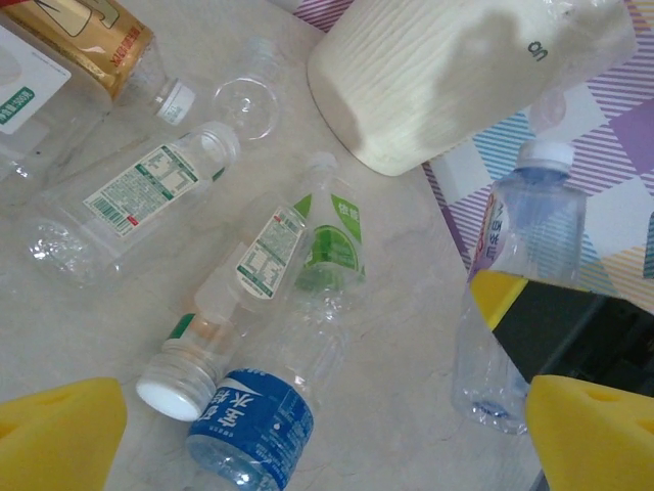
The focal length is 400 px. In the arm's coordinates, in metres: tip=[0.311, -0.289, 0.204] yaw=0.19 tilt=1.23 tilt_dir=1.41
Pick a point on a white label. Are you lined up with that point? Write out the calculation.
White label: pixel (161, 176)
Spot straight below the gripper: (70, 474)
Offset right in the picture ~ -0.020 m (as if seen from straight overhead; perspective puts the point's pixel right of the landing spot)
Offset up in the picture ~ 0.146 m
Picture right, in the arm's axes = (cos(yaw), sin(yaw)) = (cos(0.19), sin(0.19)) = (0.982, 0.189)
Picture up, in the arm's axes = (-sin(yaw), cos(yaw)) = (-0.189, 0.982)
Move = offset right * picture right + offset up * picture up = -0.020 * (0.982, 0.189) + 0.146 * (-0.189, 0.982) = (-0.047, 0.140) m
New position = tip + move = (0.311, -0.289) + (-0.047, 0.140) = (0.264, -0.149) m
Length of the move = sqrt((-0.047)**2 + 0.140**2) = 0.148 m
Lined up (within 0.02 m)? 0.148 >= 0.02, so no
